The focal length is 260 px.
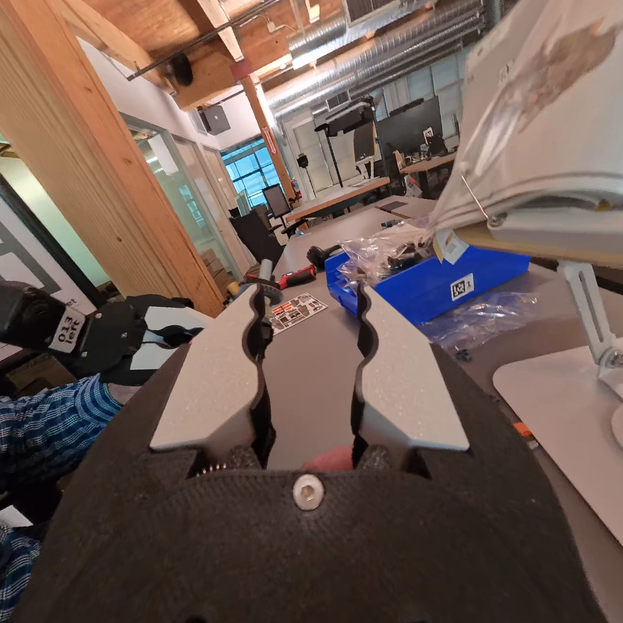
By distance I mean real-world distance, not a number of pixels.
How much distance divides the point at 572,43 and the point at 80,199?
32.10 inches

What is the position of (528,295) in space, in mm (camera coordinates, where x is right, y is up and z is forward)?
(308, 22, 372)

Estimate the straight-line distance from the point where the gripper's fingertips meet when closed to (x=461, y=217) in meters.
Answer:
0.152

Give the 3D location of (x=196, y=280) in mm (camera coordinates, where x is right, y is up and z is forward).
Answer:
(-333, 90, 755)

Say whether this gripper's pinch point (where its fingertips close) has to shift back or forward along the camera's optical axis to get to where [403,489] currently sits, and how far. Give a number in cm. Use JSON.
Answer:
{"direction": "back", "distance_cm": 10.3}

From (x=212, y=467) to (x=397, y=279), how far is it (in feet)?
1.080

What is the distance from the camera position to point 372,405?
70 millimetres

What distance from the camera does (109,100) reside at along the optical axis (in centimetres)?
63.0

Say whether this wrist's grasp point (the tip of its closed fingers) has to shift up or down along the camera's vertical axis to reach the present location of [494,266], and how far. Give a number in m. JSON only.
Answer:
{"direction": "up", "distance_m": 0.055}

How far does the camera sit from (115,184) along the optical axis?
1.914 ft

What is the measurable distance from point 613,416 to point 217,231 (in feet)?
15.903

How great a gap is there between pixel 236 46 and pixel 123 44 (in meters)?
1.487

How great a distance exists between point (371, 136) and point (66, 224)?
2.456 m

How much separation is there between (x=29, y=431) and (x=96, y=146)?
0.558 m

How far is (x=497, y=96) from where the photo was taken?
0.238 meters

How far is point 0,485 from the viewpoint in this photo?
33.1 centimetres

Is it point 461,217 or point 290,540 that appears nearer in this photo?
point 290,540

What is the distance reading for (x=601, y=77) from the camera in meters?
0.128

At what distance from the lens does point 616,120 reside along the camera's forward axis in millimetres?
120

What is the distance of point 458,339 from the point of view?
0.339m

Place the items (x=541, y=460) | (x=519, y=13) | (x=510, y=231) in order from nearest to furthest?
1. (x=510, y=231)
2. (x=541, y=460)
3. (x=519, y=13)

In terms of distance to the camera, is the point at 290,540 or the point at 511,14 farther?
the point at 511,14

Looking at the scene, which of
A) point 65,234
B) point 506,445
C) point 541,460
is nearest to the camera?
point 506,445

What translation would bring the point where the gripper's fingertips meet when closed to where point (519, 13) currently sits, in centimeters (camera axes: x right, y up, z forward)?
(18.0, 24.4, 7.5)

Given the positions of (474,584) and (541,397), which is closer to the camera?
(474,584)

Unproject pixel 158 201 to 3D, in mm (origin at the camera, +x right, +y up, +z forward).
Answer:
(-406, 292, 694)

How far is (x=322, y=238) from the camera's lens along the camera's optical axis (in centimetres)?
134.3
